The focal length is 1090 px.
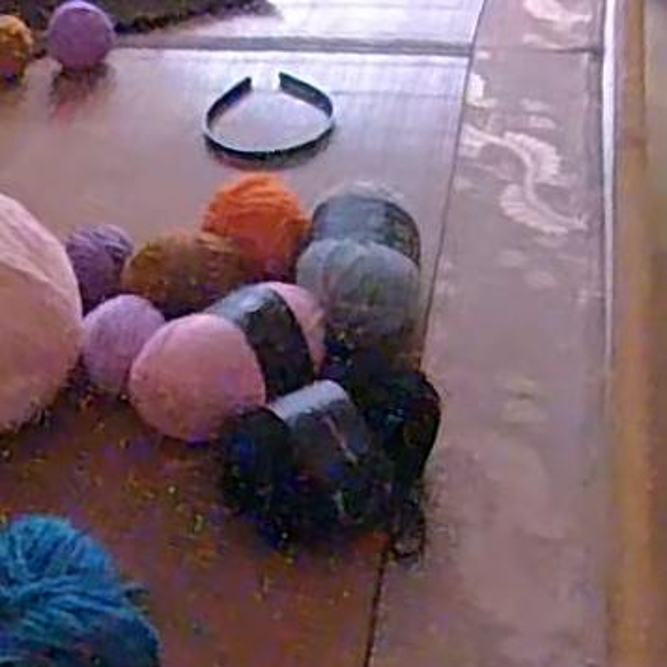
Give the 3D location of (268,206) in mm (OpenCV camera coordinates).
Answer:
(-46, -89, 760)

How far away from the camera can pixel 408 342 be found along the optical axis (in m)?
0.672

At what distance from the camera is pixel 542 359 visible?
0.703 meters

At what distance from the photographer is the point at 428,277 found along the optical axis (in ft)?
2.525

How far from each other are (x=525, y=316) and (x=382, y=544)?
0.709ft

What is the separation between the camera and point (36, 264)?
0.641m

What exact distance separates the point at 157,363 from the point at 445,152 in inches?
14.60

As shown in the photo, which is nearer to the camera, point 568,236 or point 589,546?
point 589,546

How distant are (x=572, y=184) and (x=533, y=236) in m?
0.077

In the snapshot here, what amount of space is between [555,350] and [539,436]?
81mm

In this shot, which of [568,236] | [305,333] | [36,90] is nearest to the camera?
[305,333]

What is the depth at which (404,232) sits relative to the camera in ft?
2.440

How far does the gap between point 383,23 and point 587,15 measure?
196 mm

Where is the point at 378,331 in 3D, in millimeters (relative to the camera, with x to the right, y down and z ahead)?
(27, -1, 670)

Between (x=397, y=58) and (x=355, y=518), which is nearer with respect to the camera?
(x=355, y=518)

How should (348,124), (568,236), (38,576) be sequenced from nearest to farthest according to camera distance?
(38,576) < (568,236) < (348,124)

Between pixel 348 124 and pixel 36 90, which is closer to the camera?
pixel 348 124

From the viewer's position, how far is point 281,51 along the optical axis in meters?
1.048

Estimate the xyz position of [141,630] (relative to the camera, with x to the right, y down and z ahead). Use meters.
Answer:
(-0.094, 0.145, 0.526)

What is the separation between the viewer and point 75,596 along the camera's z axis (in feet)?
1.706

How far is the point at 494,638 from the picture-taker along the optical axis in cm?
55.5

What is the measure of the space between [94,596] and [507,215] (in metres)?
0.452

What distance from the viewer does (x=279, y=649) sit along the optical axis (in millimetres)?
545
